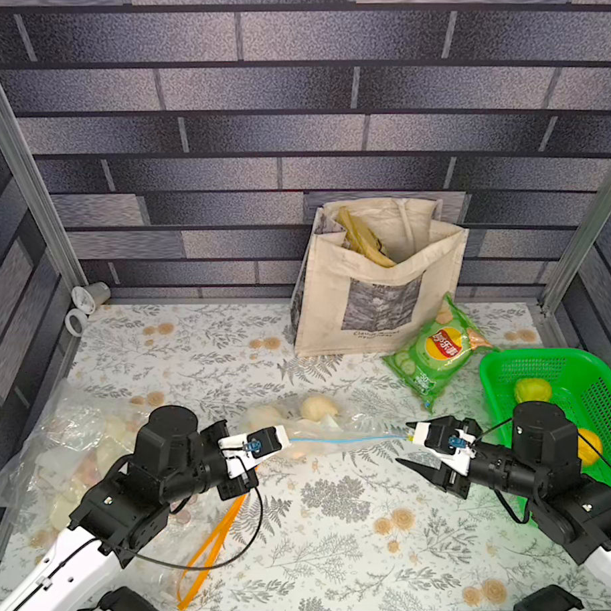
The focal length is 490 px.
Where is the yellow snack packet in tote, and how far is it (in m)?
(360, 236), 0.969 m
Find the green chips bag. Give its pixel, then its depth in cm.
(425, 365), 101.4 cm
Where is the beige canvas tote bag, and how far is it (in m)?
(368, 276), 0.911 m
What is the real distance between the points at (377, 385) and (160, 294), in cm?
61.1
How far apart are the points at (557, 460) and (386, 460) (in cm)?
43.7
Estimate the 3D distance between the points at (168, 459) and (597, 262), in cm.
103.4
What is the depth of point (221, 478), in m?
0.631
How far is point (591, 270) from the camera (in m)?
1.113
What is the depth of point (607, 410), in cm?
95.9
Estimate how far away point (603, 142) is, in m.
0.958
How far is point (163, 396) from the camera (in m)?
1.065
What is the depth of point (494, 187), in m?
1.037
